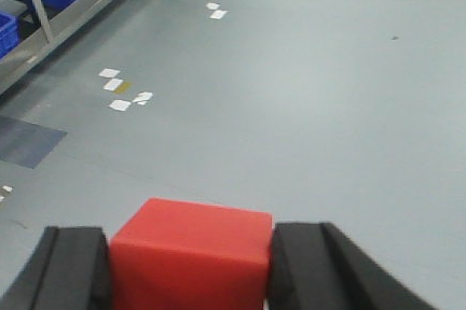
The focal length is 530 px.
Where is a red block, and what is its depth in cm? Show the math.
Location: (184, 307)
Edge pixels: (112, 291), (264, 305)
Size in pixels = √((264 - 112)² + (305 - 291)²) = 153 px
Real size ≈ 3.0 cm
Depth = focal length × real size / size in pixels = 530 × 3.0 / 153 = 10.4 cm
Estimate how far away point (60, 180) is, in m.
1.423
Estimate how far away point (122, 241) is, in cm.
10.5
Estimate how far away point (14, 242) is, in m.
1.408
